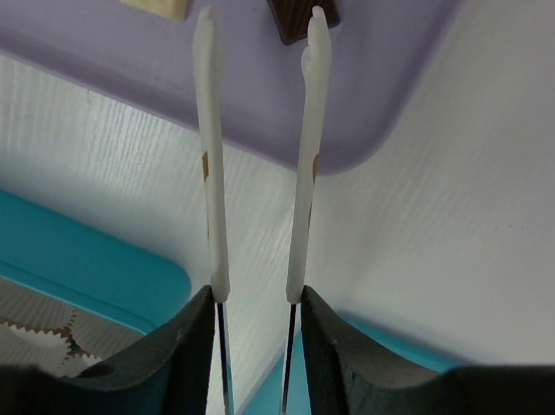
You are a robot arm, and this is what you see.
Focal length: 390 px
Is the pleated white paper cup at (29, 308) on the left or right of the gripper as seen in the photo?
left

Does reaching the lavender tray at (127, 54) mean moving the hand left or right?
Left, that's it.

